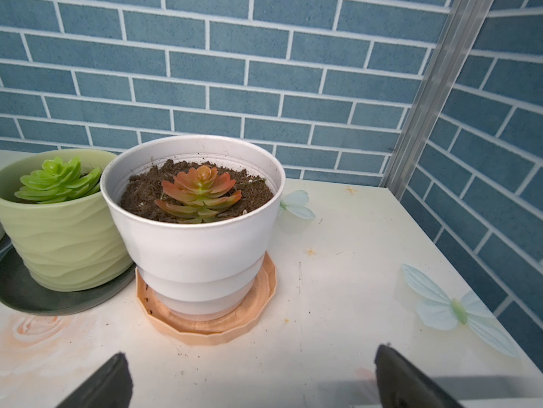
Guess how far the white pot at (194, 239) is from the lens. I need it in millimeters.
That's 141 millimeters.

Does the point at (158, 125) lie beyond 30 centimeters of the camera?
yes

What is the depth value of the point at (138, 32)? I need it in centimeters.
It's 36.9 centimeters away.

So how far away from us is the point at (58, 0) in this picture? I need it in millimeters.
It's about 339 millimeters away.

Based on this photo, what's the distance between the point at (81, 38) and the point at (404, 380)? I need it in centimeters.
51.7 centimeters or so.

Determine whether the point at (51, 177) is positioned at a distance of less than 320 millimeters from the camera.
yes

